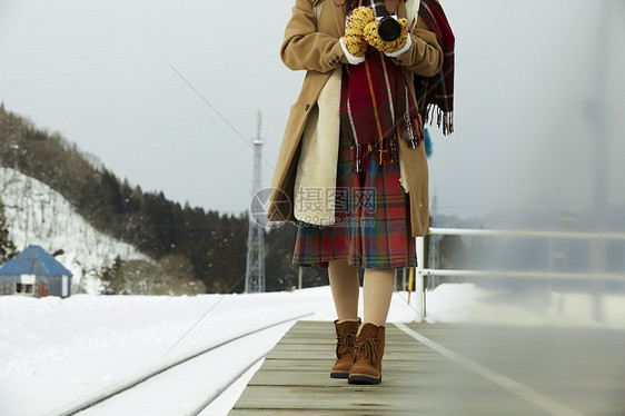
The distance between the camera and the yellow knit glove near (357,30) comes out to 255 cm.
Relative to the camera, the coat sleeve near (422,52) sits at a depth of 259 cm.
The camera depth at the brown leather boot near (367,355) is 263 cm.
